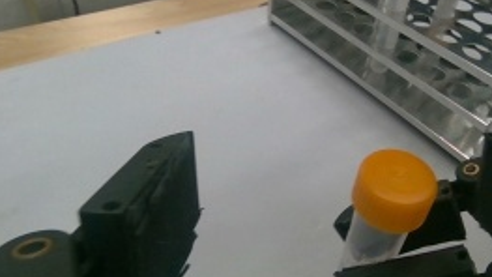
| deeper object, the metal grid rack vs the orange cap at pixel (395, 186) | metal grid rack |
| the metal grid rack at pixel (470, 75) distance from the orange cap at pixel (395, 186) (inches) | 8 |
